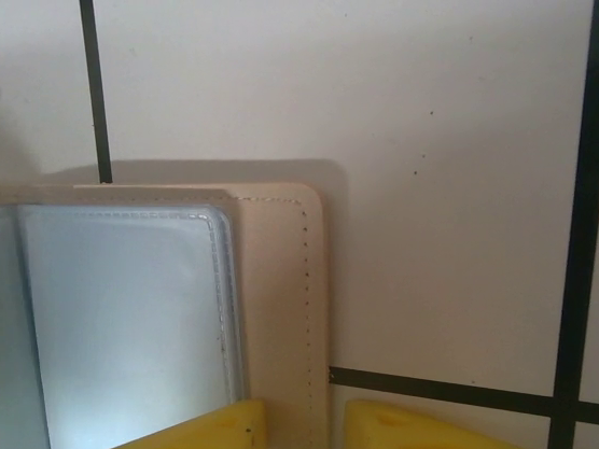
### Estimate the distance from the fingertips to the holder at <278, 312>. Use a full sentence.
From the end effector fingertips to the holder at <278, 312> it is 0.026 meters.

